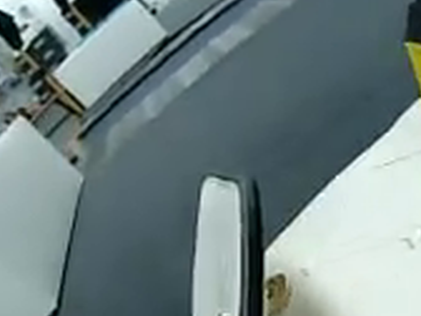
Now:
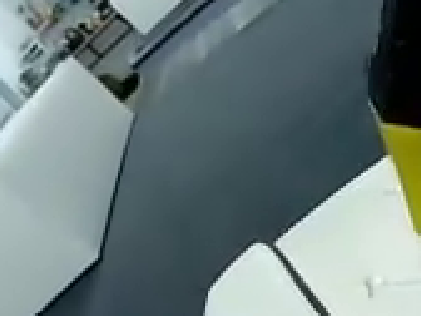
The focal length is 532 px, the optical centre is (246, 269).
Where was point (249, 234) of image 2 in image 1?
hidden
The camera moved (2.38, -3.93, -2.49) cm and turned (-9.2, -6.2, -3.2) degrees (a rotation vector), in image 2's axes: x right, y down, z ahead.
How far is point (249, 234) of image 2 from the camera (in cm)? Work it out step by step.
Same point in image 1: hidden, so can't triangulate
Depth by eye ≈ 36.7 cm
